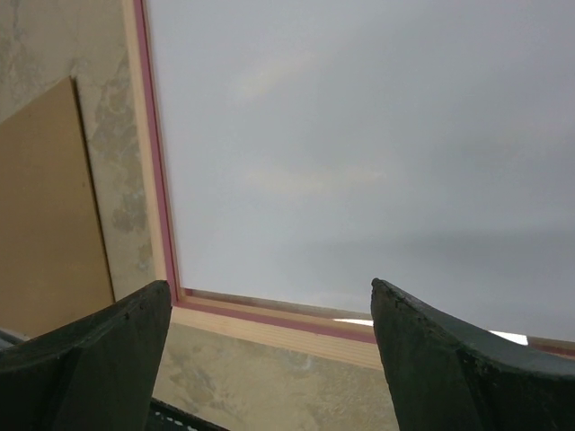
is pixel <223, 225> behind pixel <405, 115> depth-wise
Answer: Yes
Distance of pixel <287, 386> from the lens?
Answer: Around 28.3 cm
Am I right that pixel <46, 362> is closer to the camera than pixel <454, 88>, or not?
Answer: Yes
i need the depth for pixel <453, 104>
Answer: Around 19.6 cm
Tell me the distance between pixel <46, 362> and pixel <479, 298>.
Answer: Around 19.4 cm
